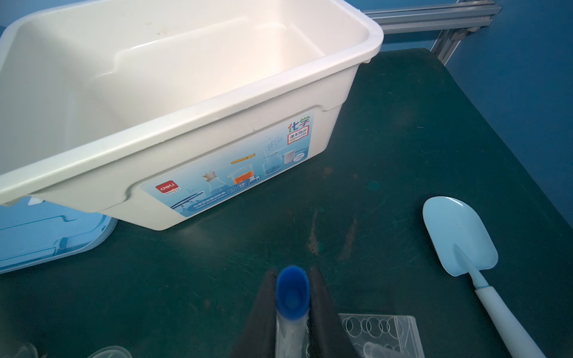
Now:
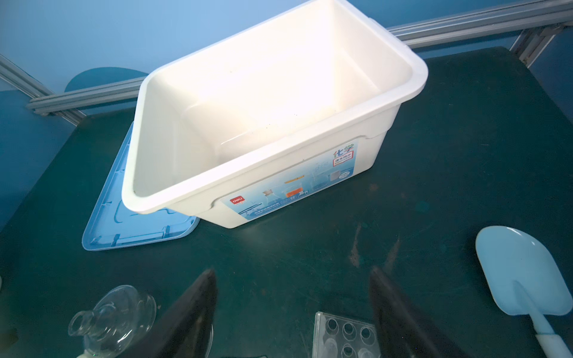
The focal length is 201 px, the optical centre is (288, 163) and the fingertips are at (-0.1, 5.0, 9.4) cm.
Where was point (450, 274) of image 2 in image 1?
[403, 247]
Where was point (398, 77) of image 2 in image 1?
[353, 40]
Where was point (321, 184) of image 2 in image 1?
[274, 168]
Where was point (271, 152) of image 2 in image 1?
[210, 109]
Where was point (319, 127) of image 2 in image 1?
[273, 80]
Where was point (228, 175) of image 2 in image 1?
[146, 140]
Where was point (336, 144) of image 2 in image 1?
[291, 113]
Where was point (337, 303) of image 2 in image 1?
[298, 299]
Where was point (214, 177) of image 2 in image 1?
[122, 142]
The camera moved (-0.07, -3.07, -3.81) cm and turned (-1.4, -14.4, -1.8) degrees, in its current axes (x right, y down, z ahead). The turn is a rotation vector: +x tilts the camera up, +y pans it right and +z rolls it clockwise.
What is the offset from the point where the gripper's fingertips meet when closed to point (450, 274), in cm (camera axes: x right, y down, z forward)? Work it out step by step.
Same point in image 1: (403, 247)
Lens distortion: small
Corrected for the turn = (403, 247) rotated by (1.4, 14.4, 1.8) degrees = (478, 263)
Disparity in x = 478 - 450 = 28 px
Pixels from centre = 478 - 288 = 190 px
Depth = (focal length · move right - pixels from centre · move ahead) / disparity = (201 · (-0.07) - 190 · (-3.81)) / 28 = (-14.07 - (-723.9)) / 28 = 709.83 / 28 = 25.4 cm
Right of the camera ≈ 20.5 cm
Down from the camera ≈ 13.2 cm
From the fingertips = (right, down, depth) - fingertips = (20.5, 13.2, 25.4) - (-0.1, 5.0, 9.4) = (20.6, 8.2, 16.0) cm
Between the fingers? no
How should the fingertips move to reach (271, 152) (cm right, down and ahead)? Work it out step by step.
Same point in image 1: (210, 109)
Lens distortion: small
Corrected for the turn = (210, 109) rotated by (1.4, 14.4, 1.8) degrees = (265, 106)
Disparity in y = 106 - 152 = -46 px
Pixels from centre = 106 - 163 = -57 px
Depth = (focal length · move down - pixels from centre · move ahead) / disparity = (201 · (-3.07) - (-57) · (-3.81)) / (-46) = (-617.07 - 217.17) / (-46) = -834.24 / (-46) = 18.1 cm
Right of the camera = (x - centre x) · depth / focal length = (271 - 288) · 18.1 / 201 = -1.5 cm
Down from the camera = (y - centre y) · depth / focal length = (152 - 163) · 18.1 / 201 = -1.0 cm
From the fingertips = (right, down, depth) - fingertips = (-1.5, -1.0, 18.1) - (-0.1, 5.0, 9.4) = (-1.4, -6.0, 8.7) cm
Between the fingers? no
